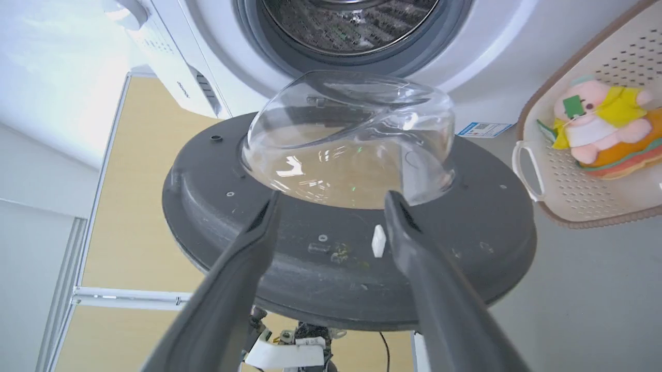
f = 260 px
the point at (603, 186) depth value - 40.8 centimeters
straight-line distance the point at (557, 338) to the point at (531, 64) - 54.6 centimeters
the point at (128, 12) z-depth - 37.0 centimeters
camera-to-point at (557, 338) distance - 49.9 centimeters
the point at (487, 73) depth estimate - 45.1 centimeters
